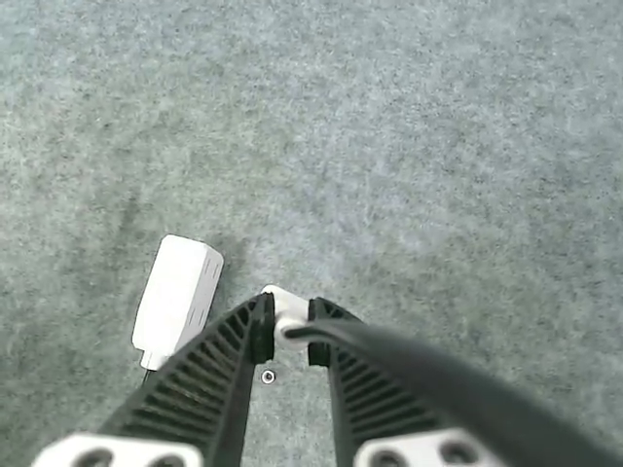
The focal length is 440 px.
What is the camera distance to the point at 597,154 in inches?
8.78

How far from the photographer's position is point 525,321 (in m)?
0.202

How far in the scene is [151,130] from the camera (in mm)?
246

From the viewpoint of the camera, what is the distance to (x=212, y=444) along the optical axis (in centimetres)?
8.0

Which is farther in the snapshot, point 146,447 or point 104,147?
point 104,147

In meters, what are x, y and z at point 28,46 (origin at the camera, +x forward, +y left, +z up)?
(0.272, 0.171, 0.113)

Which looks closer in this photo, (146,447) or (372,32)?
(146,447)

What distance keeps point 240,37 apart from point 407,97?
0.104 metres

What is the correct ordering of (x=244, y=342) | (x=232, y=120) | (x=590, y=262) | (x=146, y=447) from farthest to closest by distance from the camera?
(x=232, y=120) → (x=590, y=262) → (x=244, y=342) → (x=146, y=447)

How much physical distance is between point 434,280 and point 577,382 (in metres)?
0.073

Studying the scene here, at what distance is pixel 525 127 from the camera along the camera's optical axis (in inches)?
9.07

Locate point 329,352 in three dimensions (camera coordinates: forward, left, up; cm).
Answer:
(11.2, -0.6, -3.1)

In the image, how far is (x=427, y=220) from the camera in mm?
219

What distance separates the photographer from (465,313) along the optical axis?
0.204 metres

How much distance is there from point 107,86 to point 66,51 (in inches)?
1.58

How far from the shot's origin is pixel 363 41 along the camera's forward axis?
253mm

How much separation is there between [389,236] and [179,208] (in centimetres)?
10.9
